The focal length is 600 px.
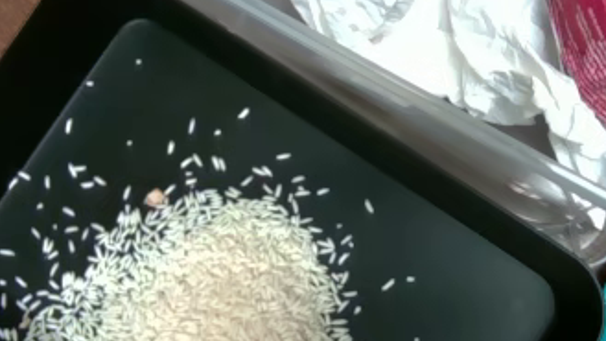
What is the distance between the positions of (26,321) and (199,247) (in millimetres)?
92

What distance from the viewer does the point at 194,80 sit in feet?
0.987

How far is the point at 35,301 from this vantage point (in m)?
0.300

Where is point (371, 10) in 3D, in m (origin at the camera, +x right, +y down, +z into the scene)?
(0.026, -0.059, 0.224)

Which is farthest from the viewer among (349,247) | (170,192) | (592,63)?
(170,192)

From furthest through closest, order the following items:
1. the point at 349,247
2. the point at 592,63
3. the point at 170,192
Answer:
the point at 170,192
the point at 349,247
the point at 592,63

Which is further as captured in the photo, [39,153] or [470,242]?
[39,153]

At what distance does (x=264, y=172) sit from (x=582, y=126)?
5.66 inches

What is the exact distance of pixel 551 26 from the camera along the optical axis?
22.8cm

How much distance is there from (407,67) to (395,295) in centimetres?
10.0

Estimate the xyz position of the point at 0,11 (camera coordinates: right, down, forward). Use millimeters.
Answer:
(-152, -80, 335)

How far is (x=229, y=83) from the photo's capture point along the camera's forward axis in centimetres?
29.7

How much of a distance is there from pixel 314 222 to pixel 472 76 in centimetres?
9.7

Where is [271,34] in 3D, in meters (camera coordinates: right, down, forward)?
(-0.013, -0.060, 0.273)

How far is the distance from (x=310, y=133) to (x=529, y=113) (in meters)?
0.102

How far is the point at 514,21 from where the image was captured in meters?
0.228

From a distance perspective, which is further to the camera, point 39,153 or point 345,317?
point 39,153

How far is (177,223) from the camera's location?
0.290 m

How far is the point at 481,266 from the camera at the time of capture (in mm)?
257

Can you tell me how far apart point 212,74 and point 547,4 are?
0.156m

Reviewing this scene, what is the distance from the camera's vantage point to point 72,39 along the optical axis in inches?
11.70

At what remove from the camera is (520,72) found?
0.208 meters

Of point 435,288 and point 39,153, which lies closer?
point 435,288
